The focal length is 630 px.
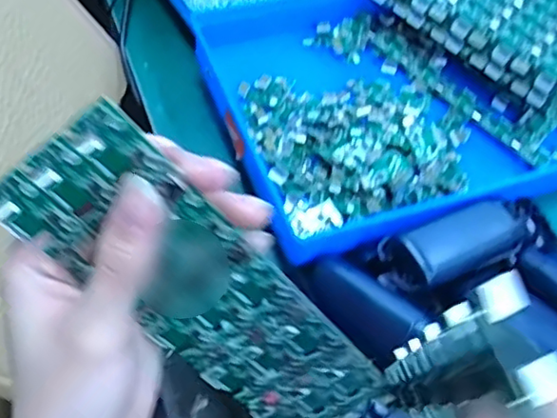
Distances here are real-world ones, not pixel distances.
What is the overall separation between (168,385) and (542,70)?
0.88 meters

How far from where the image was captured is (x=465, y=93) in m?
0.55

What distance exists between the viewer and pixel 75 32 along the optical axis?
21.77 inches

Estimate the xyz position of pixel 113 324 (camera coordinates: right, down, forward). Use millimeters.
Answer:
(-57, 39, 210)

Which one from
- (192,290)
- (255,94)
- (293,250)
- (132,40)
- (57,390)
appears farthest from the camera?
(132,40)

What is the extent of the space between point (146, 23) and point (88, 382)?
47.6 centimetres

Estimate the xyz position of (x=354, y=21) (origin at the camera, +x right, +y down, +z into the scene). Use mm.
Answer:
(67, -169, 584)

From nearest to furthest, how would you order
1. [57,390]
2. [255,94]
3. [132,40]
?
[57,390], [255,94], [132,40]

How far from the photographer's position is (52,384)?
21.3 centimetres

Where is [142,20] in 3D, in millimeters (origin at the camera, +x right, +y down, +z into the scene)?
(-134, -183, 616)

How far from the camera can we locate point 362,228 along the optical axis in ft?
1.48

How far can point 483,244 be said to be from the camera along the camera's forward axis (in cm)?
45.5

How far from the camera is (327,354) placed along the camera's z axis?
0.27 m

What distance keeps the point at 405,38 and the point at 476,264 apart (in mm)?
234

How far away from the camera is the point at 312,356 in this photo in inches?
10.77

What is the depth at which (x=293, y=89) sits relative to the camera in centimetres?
53.5

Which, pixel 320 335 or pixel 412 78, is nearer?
pixel 320 335

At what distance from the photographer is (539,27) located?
0.53 metres

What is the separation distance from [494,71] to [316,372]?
33.9cm

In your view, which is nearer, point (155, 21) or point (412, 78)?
point (412, 78)

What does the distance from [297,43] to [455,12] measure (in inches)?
5.31

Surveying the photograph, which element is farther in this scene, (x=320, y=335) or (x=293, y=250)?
(x=293, y=250)

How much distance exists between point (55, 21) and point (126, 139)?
393 mm
